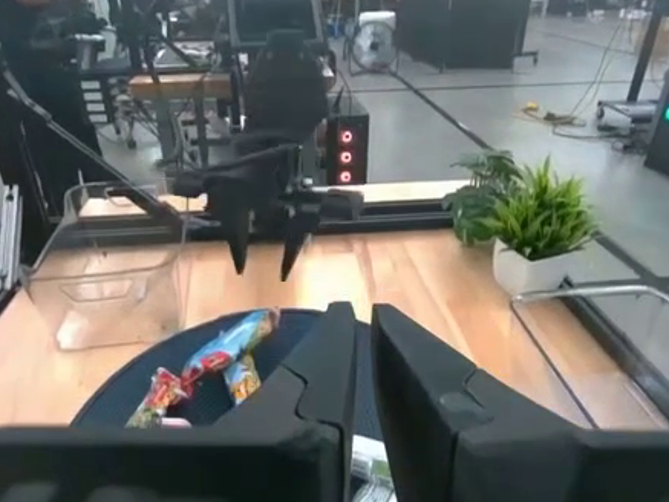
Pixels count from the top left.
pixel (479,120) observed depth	4442 mm
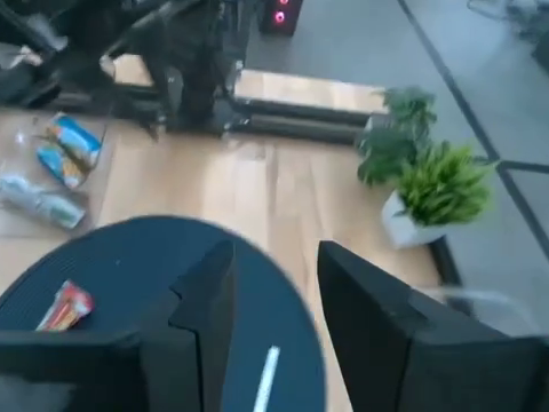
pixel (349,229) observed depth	557 mm
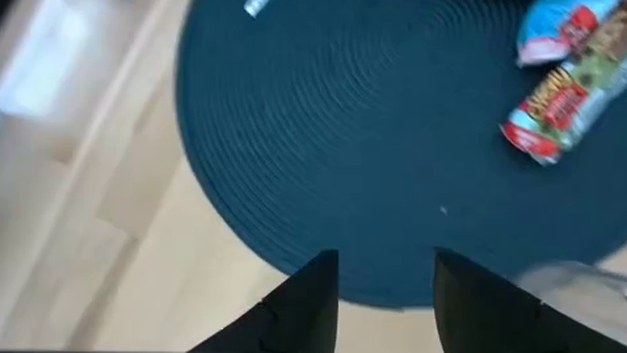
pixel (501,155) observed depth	266 mm
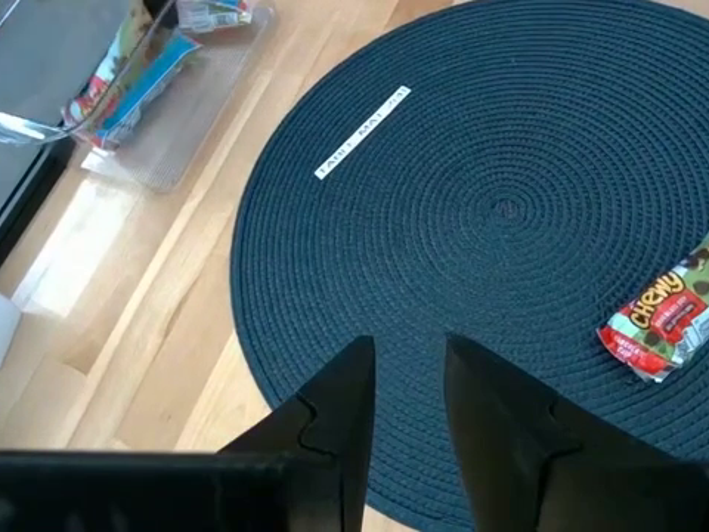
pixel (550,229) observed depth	290 mm
